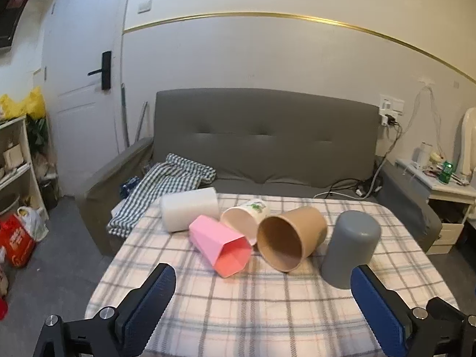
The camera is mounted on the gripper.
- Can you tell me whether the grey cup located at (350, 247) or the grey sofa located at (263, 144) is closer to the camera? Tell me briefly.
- The closer one is the grey cup.
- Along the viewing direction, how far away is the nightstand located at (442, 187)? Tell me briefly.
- That's 83.2 centimeters.
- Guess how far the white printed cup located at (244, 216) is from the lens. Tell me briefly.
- Looks like 35.9 centimeters.
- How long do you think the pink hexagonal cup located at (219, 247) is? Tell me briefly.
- Roughly 10.8 centimeters.
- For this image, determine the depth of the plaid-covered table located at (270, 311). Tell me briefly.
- Approximately 26.6 centimeters.
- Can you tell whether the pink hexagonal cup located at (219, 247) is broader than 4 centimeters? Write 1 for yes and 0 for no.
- 1
